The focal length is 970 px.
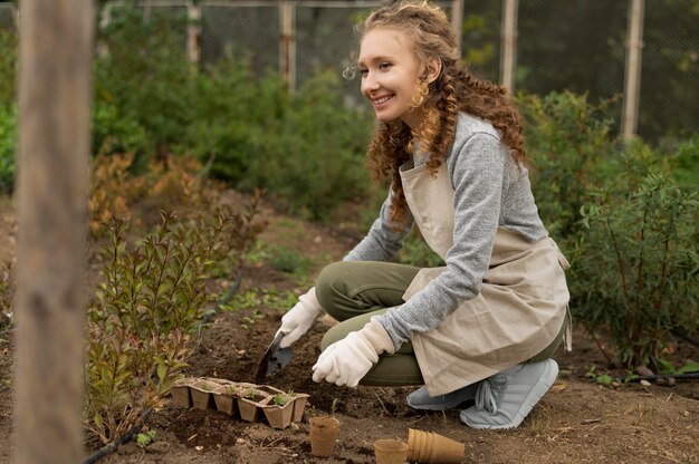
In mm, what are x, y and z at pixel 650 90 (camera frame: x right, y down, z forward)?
(3625, -1701, 11641)

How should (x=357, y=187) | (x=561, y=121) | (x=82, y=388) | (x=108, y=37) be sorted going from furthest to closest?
(x=108, y=37) > (x=357, y=187) > (x=561, y=121) > (x=82, y=388)

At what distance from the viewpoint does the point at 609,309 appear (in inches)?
162

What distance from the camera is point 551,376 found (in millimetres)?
3361

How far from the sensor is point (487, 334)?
10.4 ft

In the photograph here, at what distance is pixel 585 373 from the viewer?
4.21 m

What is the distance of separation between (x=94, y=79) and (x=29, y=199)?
27.2ft

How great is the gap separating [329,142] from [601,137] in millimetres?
3565

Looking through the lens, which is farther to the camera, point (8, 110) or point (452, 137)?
point (8, 110)

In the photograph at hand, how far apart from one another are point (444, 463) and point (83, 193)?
5.27ft

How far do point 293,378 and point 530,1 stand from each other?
9692mm

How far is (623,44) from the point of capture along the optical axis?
1184 centimetres

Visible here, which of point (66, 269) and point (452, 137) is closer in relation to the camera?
point (66, 269)

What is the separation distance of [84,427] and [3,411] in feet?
1.22

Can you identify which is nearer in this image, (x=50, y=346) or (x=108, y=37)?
(x=50, y=346)

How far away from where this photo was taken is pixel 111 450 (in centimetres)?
280

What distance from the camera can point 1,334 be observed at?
152 inches

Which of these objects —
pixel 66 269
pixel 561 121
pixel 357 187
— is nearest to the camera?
pixel 66 269

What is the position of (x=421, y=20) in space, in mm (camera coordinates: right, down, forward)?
(241, -709, 3236)

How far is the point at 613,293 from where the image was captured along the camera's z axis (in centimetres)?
400

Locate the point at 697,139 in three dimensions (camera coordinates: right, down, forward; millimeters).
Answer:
(1909, -506, 5305)

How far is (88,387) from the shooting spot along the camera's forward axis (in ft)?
9.28

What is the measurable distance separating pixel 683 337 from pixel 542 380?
135 cm
